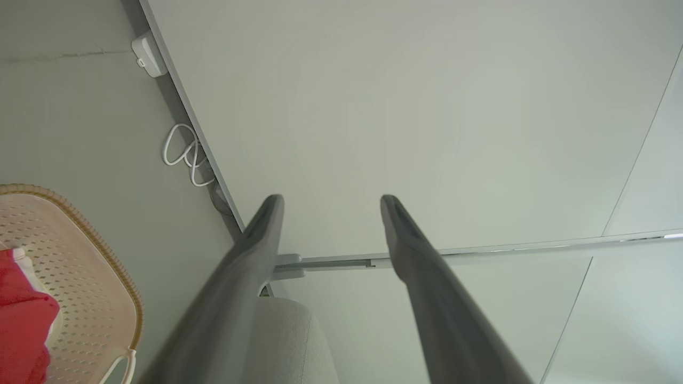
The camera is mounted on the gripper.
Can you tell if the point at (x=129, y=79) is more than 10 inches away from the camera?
Yes
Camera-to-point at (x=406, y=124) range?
About 27.0 inches
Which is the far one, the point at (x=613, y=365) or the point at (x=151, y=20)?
The point at (x=613, y=365)
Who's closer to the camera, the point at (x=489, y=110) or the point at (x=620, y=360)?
The point at (x=489, y=110)
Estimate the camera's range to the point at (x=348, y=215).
About 33.6 inches
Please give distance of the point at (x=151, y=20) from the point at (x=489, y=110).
About 33.3 inches
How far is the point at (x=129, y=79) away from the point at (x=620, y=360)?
About 85.2 inches
